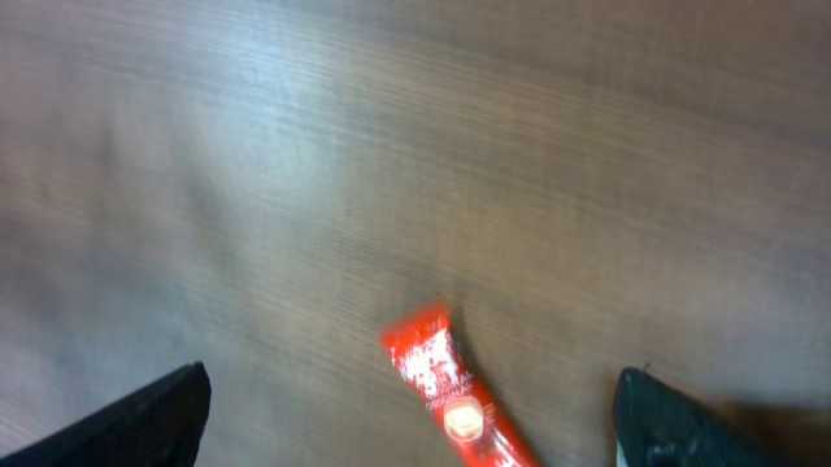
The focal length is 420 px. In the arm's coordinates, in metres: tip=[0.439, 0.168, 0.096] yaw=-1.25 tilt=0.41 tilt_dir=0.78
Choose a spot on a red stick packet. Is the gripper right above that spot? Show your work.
Red stick packet: at (417, 341)
Going straight down, the gripper lands at: (455, 292)
Gap right in the image ~ -0.017 m
Gap up in the image ~ -0.022 m
Image right, in the arm's axes = (cos(yaw), sin(yaw)) = (cos(-1.25), sin(-1.25)) = (0.315, -0.949)
Image up, in the arm's axes = (-sin(yaw), cos(yaw)) = (0.949, 0.315)
Move = gap right * image right + gap up * image up = -0.017 * (0.315, -0.949) + (-0.022) * (0.949, 0.315) = (-0.026, 0.009) m
Goal = tip + move = (0.439, 0.168) + (-0.026, 0.009) = (0.413, 0.177) m
Length of the move = sqrt((-0.026)**2 + 0.009**2) = 0.028 m
Lined up (within 0.02 m)? 0.028 >= 0.02, so no
